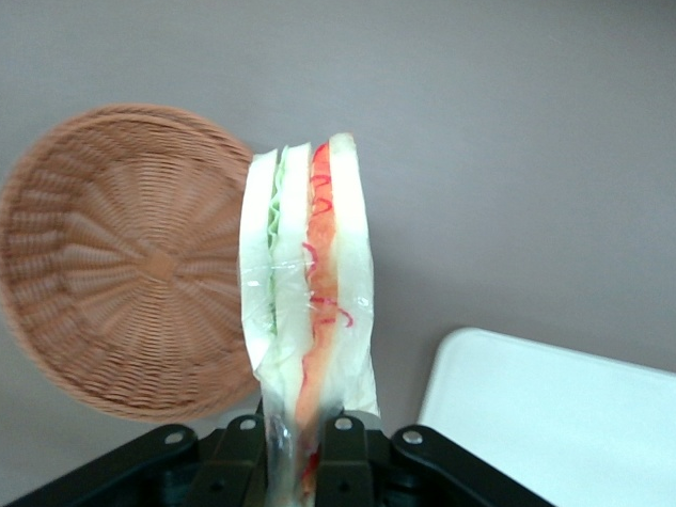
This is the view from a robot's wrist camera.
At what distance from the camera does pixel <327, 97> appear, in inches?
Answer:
About 15.7 in.
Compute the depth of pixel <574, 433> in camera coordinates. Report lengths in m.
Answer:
About 0.427 m.
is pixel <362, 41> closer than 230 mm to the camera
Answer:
No.
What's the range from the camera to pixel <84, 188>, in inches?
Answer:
About 16.0 in.
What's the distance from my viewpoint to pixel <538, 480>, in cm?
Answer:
About 43.6 cm.
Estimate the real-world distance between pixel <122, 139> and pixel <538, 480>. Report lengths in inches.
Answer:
About 21.3 in.
